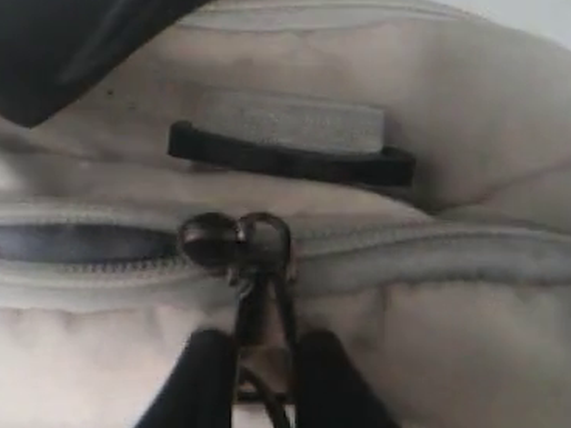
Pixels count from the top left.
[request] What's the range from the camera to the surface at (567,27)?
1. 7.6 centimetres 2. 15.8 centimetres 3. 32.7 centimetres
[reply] 3
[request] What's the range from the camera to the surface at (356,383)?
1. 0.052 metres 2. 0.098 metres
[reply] 2
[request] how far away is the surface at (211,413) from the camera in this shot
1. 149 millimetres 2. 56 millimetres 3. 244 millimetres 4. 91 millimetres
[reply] 4
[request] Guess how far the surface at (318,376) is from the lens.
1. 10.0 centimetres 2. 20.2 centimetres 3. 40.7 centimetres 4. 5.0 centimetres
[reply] 1
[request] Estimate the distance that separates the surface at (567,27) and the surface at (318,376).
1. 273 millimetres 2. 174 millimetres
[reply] 1
